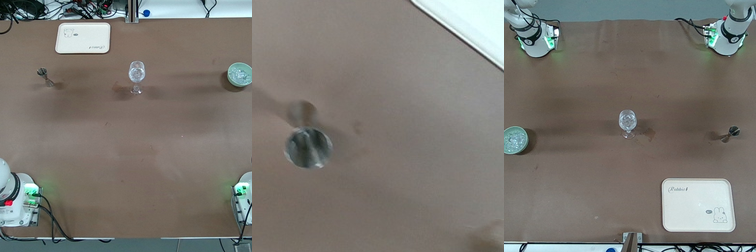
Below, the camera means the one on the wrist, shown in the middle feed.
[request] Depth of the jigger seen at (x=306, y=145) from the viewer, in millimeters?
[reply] Roughly 393 mm
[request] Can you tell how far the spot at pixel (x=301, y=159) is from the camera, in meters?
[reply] Roughly 0.394 m
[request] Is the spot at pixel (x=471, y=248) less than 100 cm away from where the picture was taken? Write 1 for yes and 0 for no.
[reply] 1
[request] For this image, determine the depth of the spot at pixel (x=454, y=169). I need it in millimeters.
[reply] Roughly 574 mm
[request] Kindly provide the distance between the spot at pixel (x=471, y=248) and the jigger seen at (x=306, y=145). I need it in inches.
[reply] Roughly 14.8 in
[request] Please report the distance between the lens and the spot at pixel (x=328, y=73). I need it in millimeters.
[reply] Roughly 481 mm
